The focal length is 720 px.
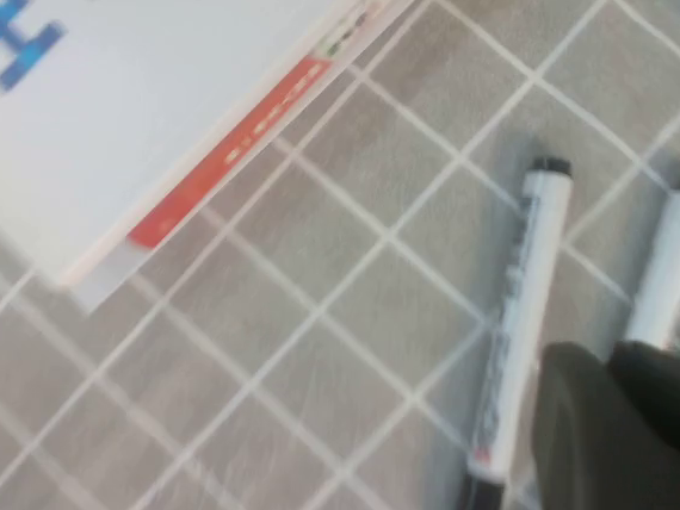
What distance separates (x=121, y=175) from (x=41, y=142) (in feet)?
0.099

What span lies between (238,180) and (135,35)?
6.3cm

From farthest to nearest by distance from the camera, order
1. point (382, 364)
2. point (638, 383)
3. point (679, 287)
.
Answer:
point (382, 364)
point (679, 287)
point (638, 383)

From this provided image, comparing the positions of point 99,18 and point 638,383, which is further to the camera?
point 99,18

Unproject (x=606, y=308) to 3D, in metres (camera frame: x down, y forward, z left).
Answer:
(0.019, 0.259, -0.094)

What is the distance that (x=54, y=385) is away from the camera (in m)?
0.281

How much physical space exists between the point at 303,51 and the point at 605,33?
0.107 meters

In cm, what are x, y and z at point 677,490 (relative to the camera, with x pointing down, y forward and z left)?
(2.2, 7.0, -3.2)

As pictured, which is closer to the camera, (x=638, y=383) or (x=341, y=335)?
(x=638, y=383)

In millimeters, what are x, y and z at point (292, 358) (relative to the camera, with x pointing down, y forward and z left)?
(39, 271, 18)

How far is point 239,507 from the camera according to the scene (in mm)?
273

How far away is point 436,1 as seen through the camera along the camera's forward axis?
10.54 inches

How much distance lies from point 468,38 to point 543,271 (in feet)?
0.292

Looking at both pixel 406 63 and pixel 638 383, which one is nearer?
pixel 638 383

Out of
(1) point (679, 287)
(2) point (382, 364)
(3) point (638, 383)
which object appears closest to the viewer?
(3) point (638, 383)

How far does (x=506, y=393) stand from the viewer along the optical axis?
0.859ft

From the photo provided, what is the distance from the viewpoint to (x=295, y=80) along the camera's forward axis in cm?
25.8

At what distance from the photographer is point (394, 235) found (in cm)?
26.8

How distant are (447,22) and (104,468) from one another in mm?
214

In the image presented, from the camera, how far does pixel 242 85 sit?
0.813 feet

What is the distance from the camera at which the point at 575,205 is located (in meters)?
0.261

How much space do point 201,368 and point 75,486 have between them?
0.068 meters

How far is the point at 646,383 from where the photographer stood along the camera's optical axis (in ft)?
0.320
